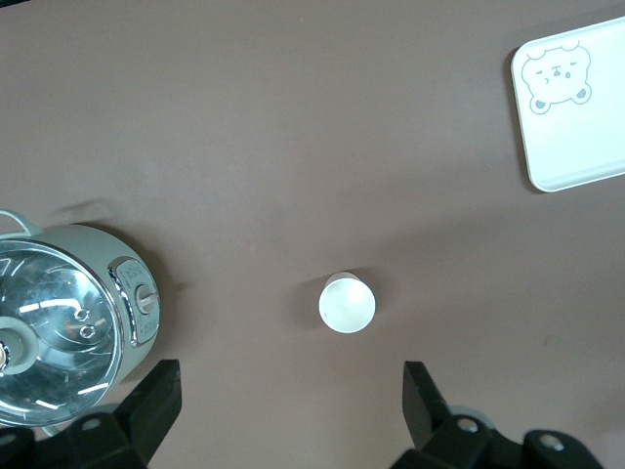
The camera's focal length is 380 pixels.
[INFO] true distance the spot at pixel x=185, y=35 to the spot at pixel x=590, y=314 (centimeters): 76
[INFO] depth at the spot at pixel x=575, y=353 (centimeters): 62
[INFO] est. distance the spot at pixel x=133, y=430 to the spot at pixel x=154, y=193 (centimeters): 51
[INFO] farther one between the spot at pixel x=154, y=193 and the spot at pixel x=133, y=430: spot at pixel x=154, y=193
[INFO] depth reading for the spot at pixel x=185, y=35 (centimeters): 54
